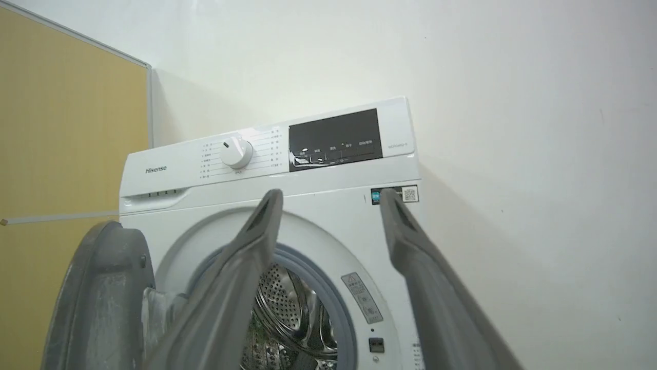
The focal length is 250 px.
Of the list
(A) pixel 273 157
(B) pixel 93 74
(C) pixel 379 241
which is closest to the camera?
(C) pixel 379 241

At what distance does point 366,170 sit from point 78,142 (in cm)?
106.6

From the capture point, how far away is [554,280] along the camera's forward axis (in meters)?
0.711

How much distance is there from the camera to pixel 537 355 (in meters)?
0.721

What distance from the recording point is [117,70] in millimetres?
986

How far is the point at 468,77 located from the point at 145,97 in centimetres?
128.6

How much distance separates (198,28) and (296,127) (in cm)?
89.5

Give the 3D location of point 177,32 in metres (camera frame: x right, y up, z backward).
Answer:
(-0.627, 0.633, -1.018)

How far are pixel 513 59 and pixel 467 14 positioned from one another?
0.612 ft

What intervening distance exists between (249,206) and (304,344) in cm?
27.6

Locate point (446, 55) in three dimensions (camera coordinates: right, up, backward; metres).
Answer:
(0.352, 0.383, -0.735)

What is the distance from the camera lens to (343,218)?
1.257 feet

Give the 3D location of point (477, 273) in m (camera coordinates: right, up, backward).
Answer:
(0.464, -0.278, -0.769)

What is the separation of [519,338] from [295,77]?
110.1 cm

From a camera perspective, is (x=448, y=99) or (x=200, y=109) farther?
(x=200, y=109)

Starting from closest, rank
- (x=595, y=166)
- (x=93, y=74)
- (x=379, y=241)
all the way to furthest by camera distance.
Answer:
(x=379, y=241)
(x=595, y=166)
(x=93, y=74)

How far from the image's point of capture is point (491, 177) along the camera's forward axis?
2.456ft

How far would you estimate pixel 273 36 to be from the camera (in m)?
0.894

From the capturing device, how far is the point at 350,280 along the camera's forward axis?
396 millimetres

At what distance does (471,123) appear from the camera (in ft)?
2.422

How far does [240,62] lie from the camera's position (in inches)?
36.77

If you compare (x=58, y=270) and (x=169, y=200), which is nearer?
(x=169, y=200)

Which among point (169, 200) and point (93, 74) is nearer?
point (169, 200)
